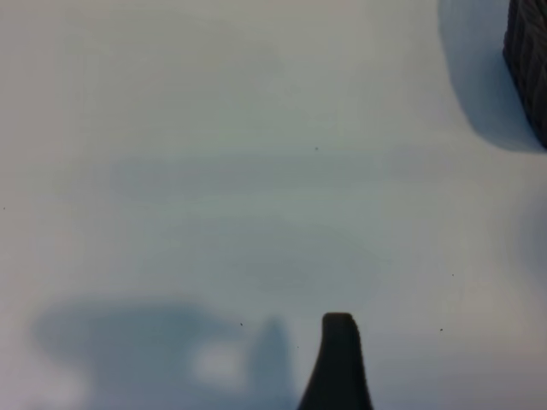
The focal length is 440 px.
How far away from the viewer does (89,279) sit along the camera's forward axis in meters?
0.270

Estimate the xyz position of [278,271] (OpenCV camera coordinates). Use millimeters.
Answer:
(0, 49, 276)

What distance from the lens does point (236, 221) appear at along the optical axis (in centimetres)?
29.1

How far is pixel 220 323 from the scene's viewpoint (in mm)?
261

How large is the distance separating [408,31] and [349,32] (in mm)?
52

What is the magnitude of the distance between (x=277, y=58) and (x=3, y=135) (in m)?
0.210

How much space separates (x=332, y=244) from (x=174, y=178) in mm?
117

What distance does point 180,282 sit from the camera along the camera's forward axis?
0.271 meters

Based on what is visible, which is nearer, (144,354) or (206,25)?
(144,354)

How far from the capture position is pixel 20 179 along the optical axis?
0.299 m

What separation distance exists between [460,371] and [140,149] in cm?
24.9

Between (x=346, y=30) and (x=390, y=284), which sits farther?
(x=346, y=30)

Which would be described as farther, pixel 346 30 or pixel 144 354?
pixel 346 30

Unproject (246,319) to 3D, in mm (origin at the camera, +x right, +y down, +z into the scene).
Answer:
(-19, 74, 262)

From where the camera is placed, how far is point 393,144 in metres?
0.325

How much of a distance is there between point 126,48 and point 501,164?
302 millimetres

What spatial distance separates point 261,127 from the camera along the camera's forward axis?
328 millimetres

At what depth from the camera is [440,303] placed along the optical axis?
27.0cm

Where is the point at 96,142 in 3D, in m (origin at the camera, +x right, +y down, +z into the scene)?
(-0.130, -0.037, 0.316)

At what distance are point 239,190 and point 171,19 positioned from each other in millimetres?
177

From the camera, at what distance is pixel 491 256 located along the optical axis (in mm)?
286
